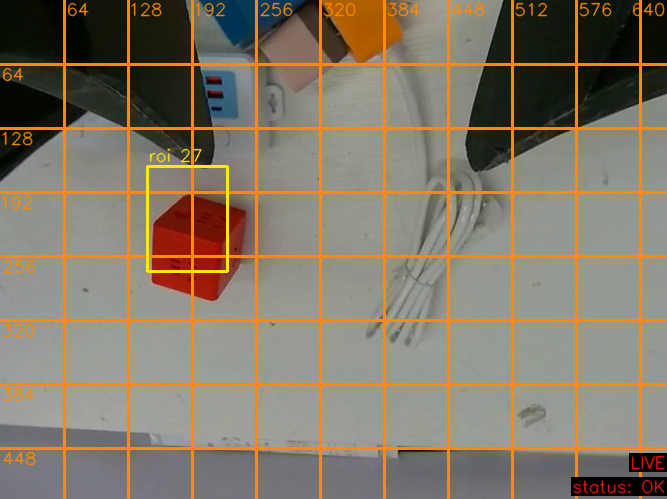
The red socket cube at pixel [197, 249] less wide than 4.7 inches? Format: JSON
{"result": true}
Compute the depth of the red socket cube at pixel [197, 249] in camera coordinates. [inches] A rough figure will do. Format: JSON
{"result_in": 14}
